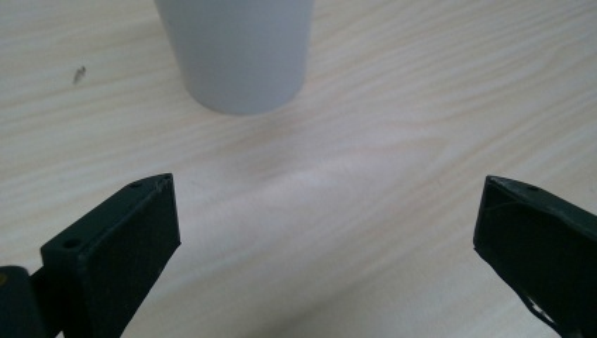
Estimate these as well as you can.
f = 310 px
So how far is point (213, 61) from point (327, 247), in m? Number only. 0.110
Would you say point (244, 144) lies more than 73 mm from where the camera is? yes
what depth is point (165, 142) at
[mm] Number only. 176
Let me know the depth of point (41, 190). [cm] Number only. 15.7
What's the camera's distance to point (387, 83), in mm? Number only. 209
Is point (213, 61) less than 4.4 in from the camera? no
